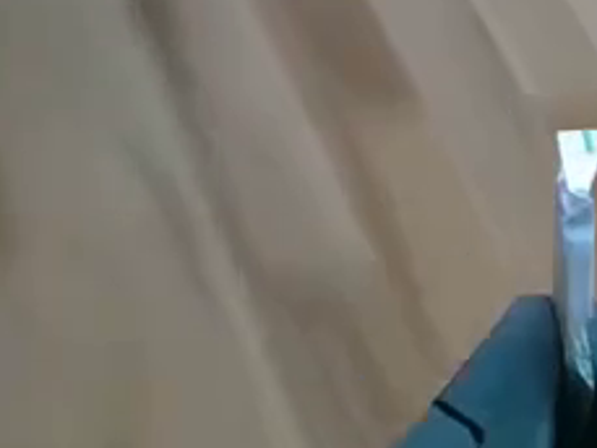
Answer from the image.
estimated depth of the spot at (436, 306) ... 29 centimetres
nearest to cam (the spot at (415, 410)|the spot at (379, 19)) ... the spot at (415, 410)
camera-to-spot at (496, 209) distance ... 31 centimetres
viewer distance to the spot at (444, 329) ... 28 centimetres
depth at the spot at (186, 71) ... 31 centimetres
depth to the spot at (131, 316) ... 27 centimetres
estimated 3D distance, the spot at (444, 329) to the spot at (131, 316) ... 10 centimetres
